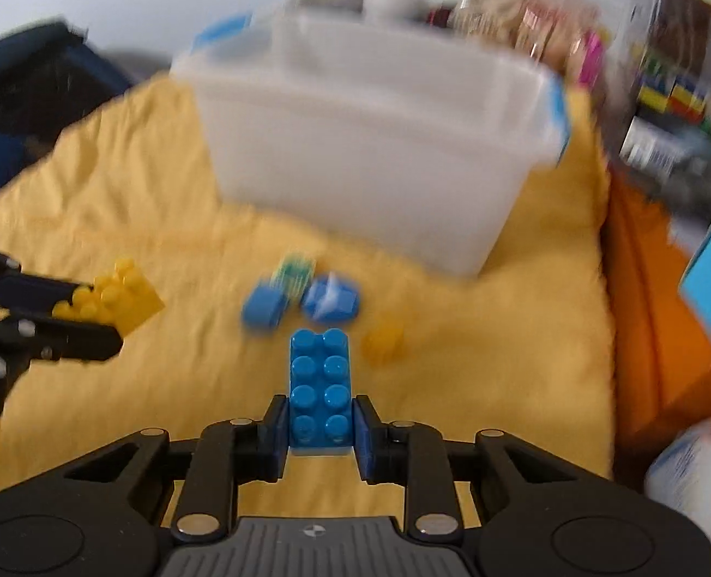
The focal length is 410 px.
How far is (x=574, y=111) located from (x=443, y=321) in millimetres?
294

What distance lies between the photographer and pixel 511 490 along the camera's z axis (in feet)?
0.203

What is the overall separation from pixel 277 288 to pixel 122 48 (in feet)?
3.401

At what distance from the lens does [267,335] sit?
0.812ft

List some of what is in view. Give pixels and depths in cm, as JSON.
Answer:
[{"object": "small blue brick", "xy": [264, 307], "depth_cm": 24.6}, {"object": "rumpled yellow cloth", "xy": [118, 206], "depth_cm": 31.8}, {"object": "translucent white bin", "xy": [369, 162], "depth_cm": 25.2}, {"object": "greenish tile", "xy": [294, 270], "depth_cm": 27.2}, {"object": "blue disc", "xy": [332, 298], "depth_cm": 26.3}]

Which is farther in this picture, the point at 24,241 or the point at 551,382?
the point at 24,241

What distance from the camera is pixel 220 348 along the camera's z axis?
237 mm

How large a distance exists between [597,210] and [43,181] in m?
0.582

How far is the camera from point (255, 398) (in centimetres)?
21.7

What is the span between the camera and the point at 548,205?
35.0 centimetres

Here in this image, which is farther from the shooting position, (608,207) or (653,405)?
(608,207)

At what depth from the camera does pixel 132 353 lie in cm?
22.6

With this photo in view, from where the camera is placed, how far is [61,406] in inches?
7.58

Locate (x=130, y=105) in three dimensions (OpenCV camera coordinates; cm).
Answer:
(-27.5, -23.5, 41.7)

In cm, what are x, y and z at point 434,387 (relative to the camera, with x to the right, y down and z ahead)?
(4.6, 5.7, 22.9)

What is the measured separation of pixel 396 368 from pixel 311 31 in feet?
1.054

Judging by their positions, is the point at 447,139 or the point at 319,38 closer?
the point at 447,139

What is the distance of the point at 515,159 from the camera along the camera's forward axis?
0.209 m
